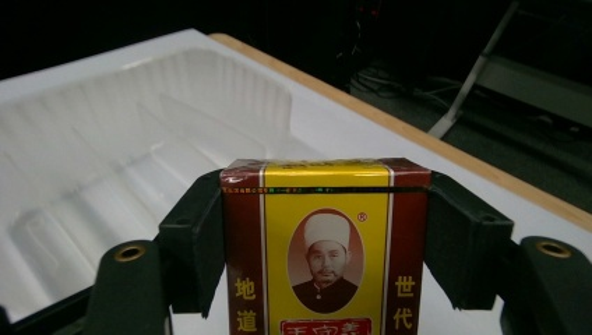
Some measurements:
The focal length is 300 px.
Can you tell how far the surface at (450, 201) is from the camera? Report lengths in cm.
About 7.2 centimetres.
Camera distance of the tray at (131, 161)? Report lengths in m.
Estimated at 0.314 metres.
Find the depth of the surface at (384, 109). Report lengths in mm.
Around 1694 millimetres.
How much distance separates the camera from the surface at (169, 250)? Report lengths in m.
Looks like 0.064 metres.
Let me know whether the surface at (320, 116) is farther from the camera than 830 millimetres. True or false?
false
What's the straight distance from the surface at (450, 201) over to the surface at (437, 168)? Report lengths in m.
That's roughly 0.319 metres.
